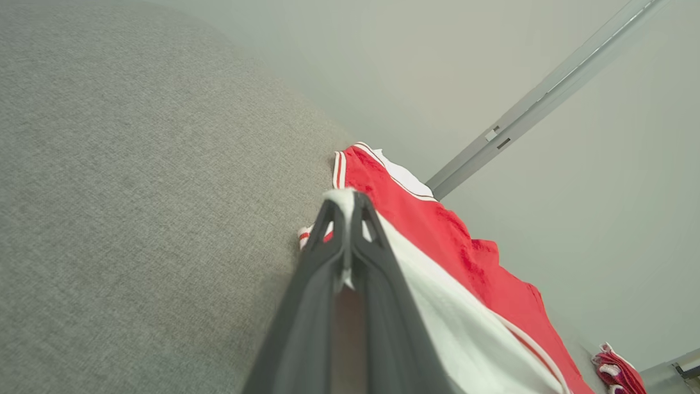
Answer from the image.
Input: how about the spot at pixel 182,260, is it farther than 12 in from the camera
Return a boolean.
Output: false
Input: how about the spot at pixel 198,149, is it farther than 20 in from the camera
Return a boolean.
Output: false
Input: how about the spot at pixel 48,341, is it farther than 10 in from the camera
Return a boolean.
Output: false
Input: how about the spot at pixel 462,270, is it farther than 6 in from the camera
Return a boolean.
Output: true
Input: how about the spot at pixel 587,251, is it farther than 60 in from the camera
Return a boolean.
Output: false
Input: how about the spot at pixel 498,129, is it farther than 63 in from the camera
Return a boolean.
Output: false
